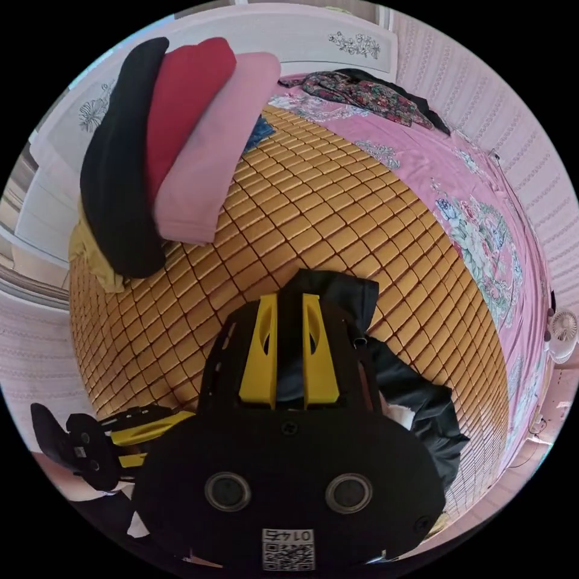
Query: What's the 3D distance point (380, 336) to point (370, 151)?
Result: 29.5 cm.
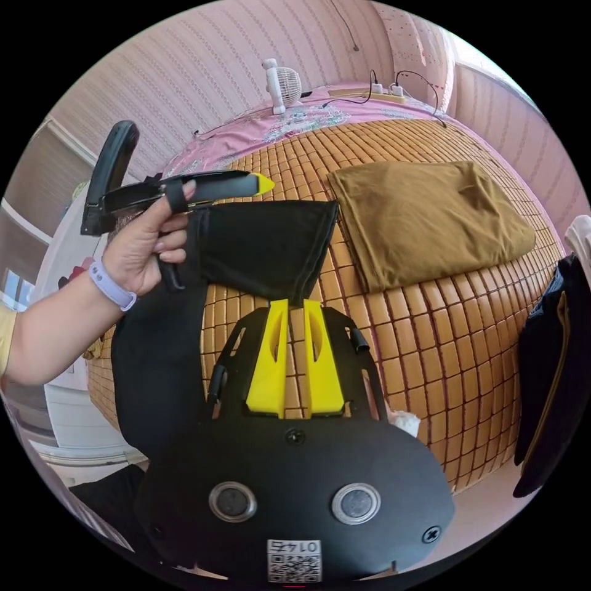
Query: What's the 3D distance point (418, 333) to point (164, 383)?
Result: 39.0 cm.
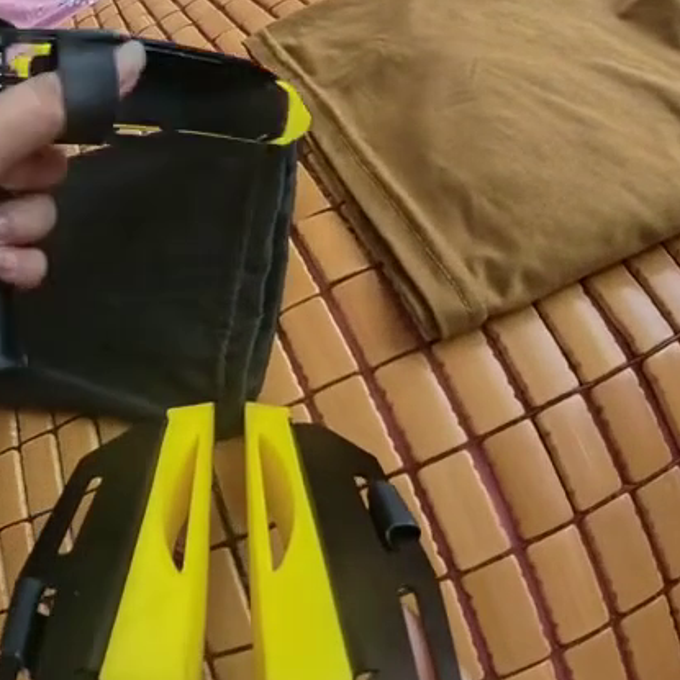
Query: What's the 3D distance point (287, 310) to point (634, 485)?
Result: 13.9 cm.
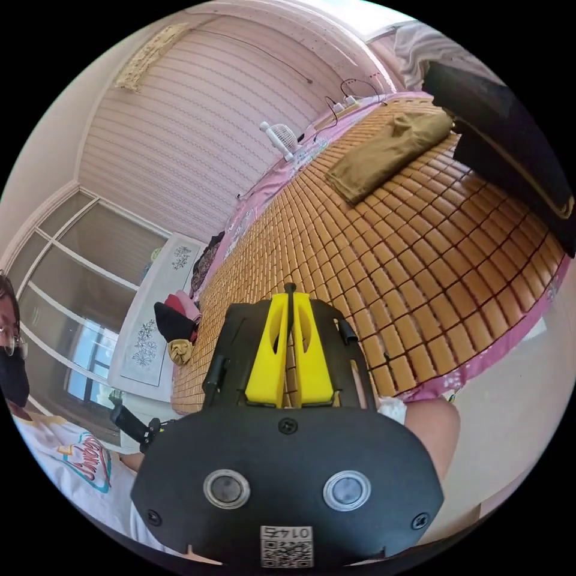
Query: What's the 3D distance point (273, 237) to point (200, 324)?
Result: 59.8 cm.
